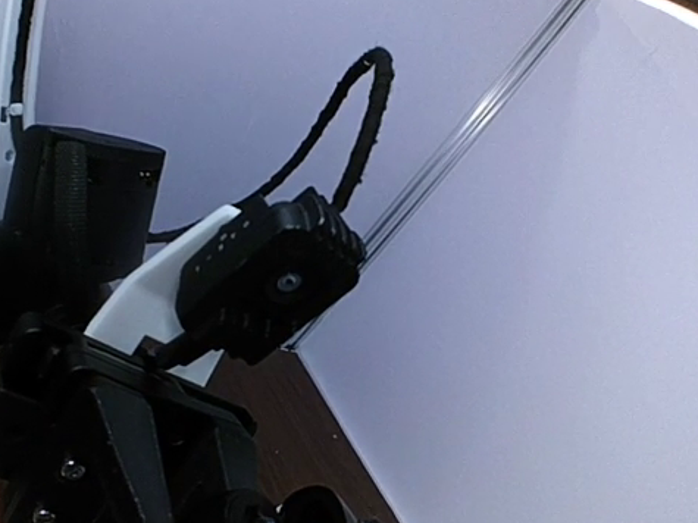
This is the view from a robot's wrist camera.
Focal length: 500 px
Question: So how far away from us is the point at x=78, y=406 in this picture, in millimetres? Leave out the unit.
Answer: 118

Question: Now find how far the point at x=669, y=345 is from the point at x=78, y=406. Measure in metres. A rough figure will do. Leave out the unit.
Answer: 0.71

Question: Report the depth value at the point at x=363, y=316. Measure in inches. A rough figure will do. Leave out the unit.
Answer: 36

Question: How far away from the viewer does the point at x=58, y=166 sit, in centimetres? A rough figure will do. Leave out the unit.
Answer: 18

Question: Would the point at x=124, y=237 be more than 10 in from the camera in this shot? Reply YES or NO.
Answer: NO

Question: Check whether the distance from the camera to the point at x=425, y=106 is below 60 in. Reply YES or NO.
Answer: YES

